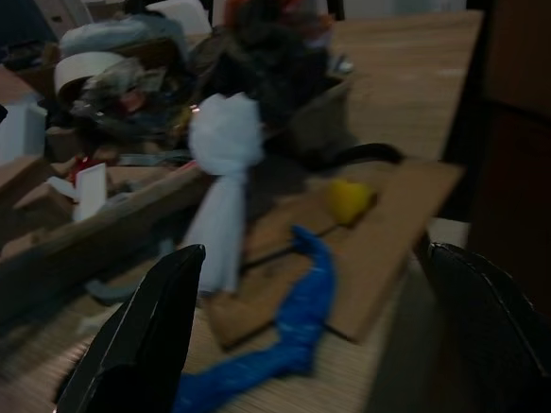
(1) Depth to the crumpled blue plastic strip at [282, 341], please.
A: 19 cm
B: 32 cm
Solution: A: 19 cm
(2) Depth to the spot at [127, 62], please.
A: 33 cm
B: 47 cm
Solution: A: 33 cm
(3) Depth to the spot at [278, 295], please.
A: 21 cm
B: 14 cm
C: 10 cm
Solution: A: 21 cm
